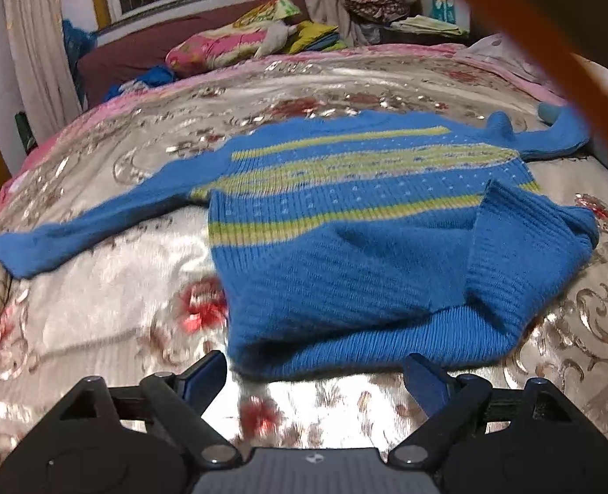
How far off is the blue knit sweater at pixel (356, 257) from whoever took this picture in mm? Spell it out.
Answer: One hundred eighty-four millimetres
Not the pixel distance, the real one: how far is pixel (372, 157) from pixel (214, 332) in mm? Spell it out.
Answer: Two hundred forty millimetres
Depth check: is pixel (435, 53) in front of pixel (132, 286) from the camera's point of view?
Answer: No
